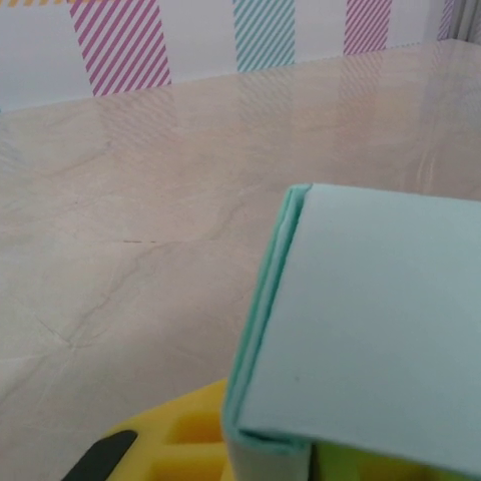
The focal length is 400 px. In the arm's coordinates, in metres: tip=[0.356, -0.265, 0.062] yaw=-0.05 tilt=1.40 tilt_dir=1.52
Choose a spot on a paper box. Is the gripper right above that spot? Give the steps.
Paper box: pixel (442, 332)
Spot straight below the gripper: (289, 390)
Gap right in the image ≈ 0.015 m
Gap up in the image ≈ -0.025 m (as if seen from straight overhead; perspective puts the point's pixel above the landing spot)
Image right, in the arm's axes = (cos(yaw), sin(yaw)) = (cos(-0.05), sin(-0.05)) = (0.999, -0.050)
Image up, in the arm's axes = (-sin(yaw), cos(yaw)) = (0.050, 0.999)
Move = gap right × image right + gap up × image up = 0.015 × (0.999, -0.050) + (-0.025) × (0.050, 0.999) = (0.014, -0.026) m
New position = tip + move = (0.356, -0.265) + (0.014, -0.026) = (0.370, -0.291) m
Distance to move = √(0.014² + (-0.026)²) = 0.030 m
Lined up (within 0.02 m)? 0.030 ≥ 0.02, so no
